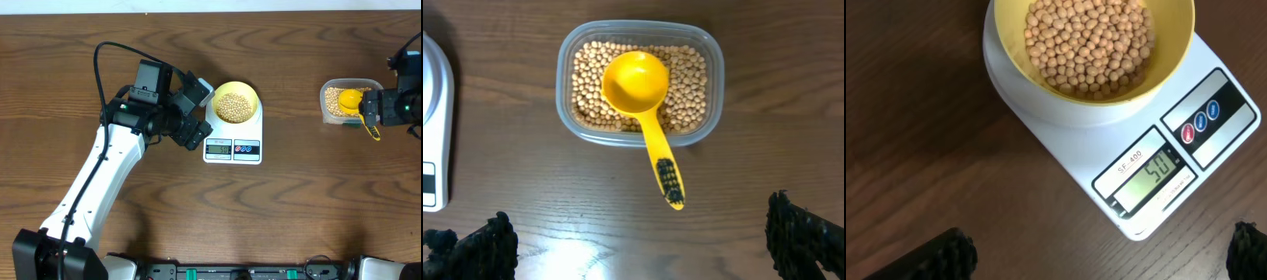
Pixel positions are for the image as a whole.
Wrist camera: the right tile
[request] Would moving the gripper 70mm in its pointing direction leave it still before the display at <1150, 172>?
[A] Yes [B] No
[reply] A
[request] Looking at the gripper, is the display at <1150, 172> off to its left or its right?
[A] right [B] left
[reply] A
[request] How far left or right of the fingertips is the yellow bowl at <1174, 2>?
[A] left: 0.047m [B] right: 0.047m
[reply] B
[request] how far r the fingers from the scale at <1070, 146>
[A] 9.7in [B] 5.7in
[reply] B
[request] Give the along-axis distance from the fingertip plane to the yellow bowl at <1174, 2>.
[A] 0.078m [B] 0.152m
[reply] B
